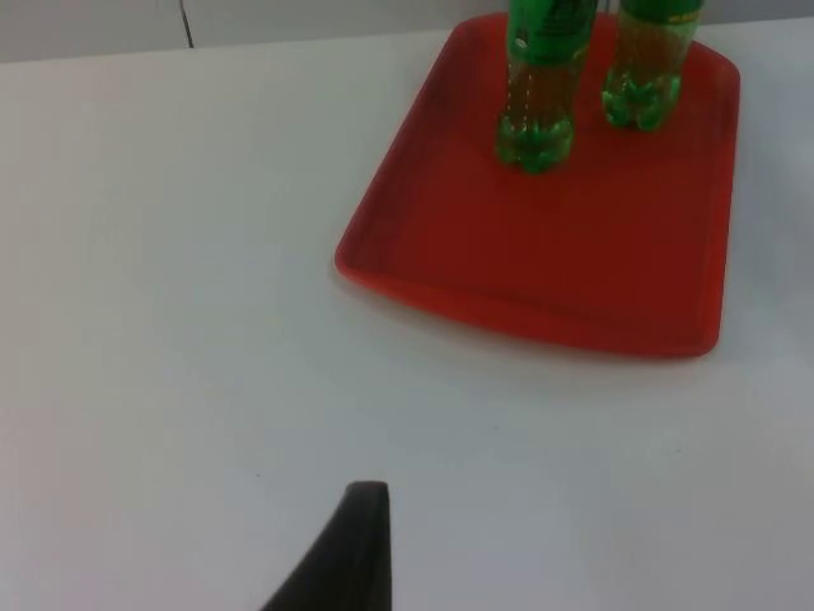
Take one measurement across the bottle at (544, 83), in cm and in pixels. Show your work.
True span ≈ 4.9 cm
Opposite edges: (508, 80), (576, 87)
Span in the image = √((576 - 508)² + (87 - 80)²) = 68 px
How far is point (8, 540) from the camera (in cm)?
41.7
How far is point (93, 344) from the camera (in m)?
0.502
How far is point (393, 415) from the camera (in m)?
0.468
